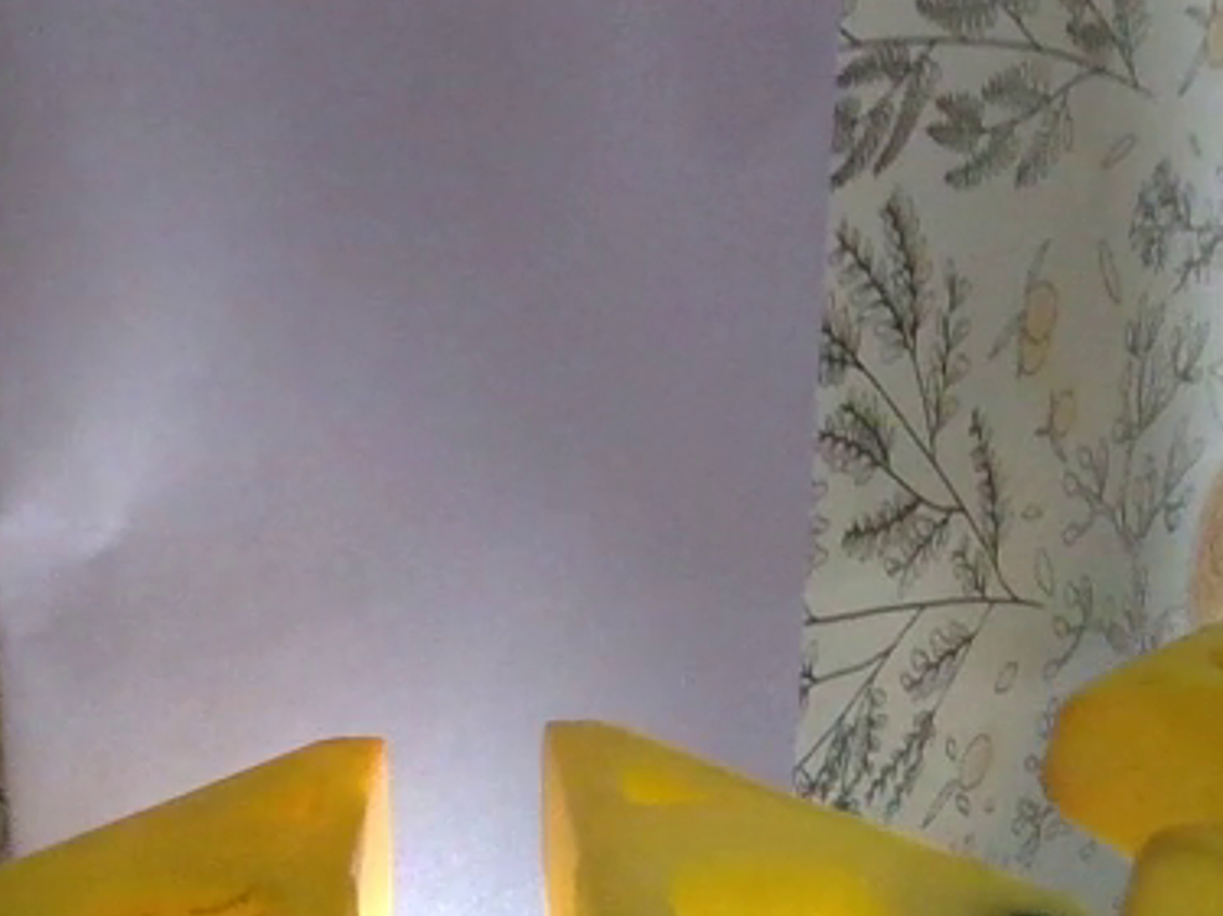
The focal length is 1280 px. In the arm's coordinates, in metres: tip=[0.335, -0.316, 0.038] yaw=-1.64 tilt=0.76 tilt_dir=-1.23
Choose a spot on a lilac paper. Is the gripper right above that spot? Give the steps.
Lilac paper: pixel (392, 298)
Spot straight below the gripper: (330, 708)
Gap right in the image ≈ 0.007 m
Gap up in the image ≈ 0.035 m
Image right, in the arm's axes = (cos(yaw), sin(yaw)) = (cos(-1.64), sin(-1.64)) = (-0.069, -0.998)
Image up, in the arm's axes = (-sin(yaw), cos(yaw)) = (0.998, -0.069)
Move = gap right × image right + gap up × image up = 0.007 × (-0.069, -0.998) + 0.035 × (0.998, -0.069) = (0.034, -0.009) m
Target = tip + move = (0.335, -0.316) + (0.034, -0.009) = (0.369, -0.325) m
Distance to move = √(0.034² + (-0.009)²) = 0.035 m
Lined up (within 0.02 m)? 0.035 ≥ 0.02, so no
